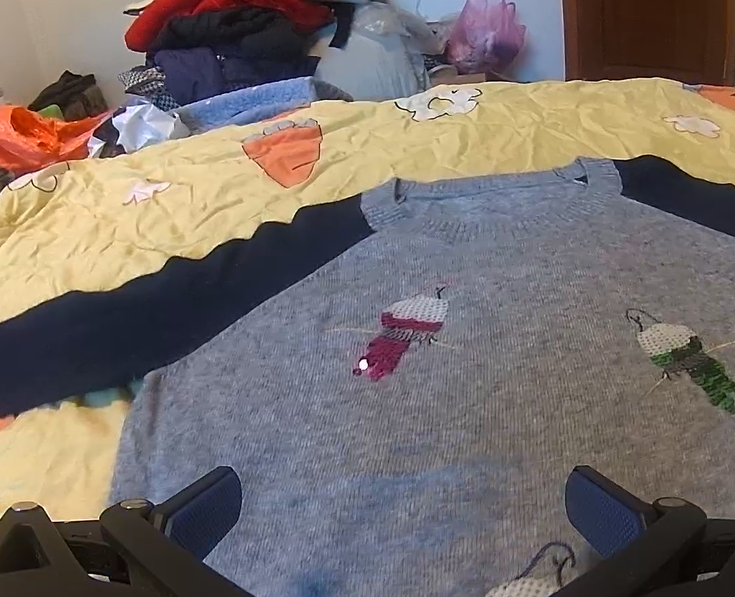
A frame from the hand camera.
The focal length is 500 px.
Give a pixel on a crinkled yellow quilt, and its distance along the optical axis in centimeters.
(480,127), 48 cm
How far is the point at (39,66) away from the point at (206,590) (centimeters)? A rough figure will do.
304 cm.
Give the depth of the sweater near (513,415) relative to the camera. Answer in centimeters. A rough figure will do.
21 cm.
When you look at this picture and think about how far things are from the camera, which would you say is nearer, the point at (562,169) or the point at (158,90)?
The point at (562,169).
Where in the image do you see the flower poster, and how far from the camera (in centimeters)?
Flower poster not found.
